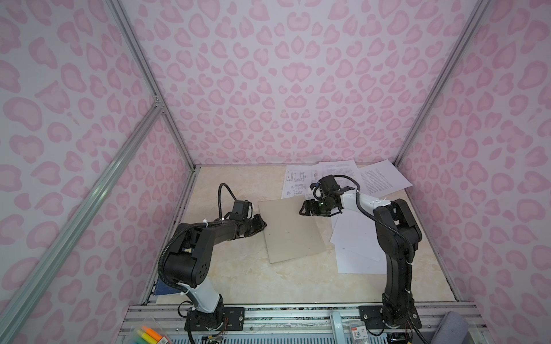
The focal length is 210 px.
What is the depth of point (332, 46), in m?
0.823
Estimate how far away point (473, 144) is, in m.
0.780
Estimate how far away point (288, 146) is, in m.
1.173
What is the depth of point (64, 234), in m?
0.534
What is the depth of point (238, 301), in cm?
79.9
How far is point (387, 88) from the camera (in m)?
0.938
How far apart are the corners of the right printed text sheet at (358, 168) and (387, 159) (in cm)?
19.3
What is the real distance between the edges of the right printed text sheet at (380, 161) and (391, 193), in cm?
21.6
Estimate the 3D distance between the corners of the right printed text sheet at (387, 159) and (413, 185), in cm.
20.5
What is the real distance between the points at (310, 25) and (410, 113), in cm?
61.4
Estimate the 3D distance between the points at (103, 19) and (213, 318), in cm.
99.3
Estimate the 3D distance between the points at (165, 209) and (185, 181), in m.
0.237
